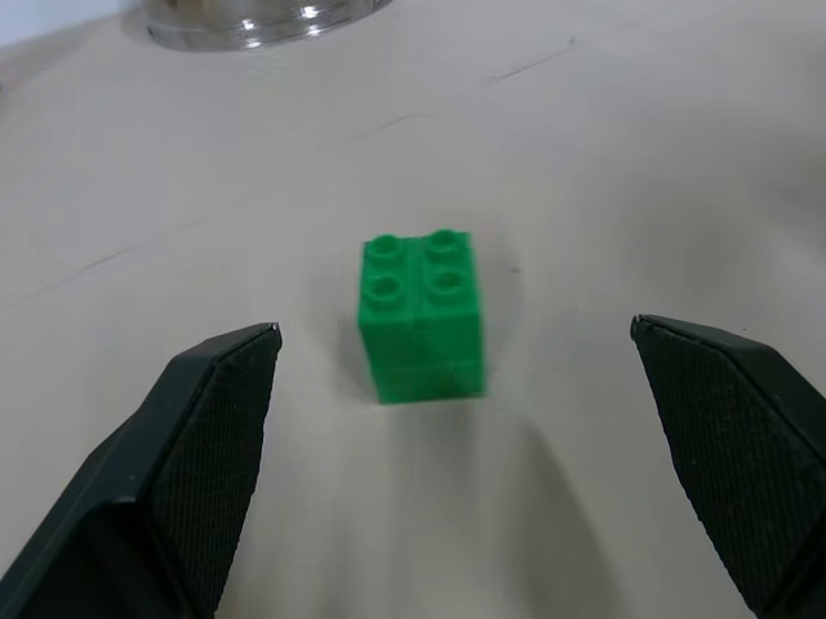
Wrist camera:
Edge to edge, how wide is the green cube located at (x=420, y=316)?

Roughly 3.0 cm

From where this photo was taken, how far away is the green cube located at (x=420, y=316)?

Roughly 12.6 cm

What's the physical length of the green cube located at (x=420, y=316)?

Roughly 4.7 cm

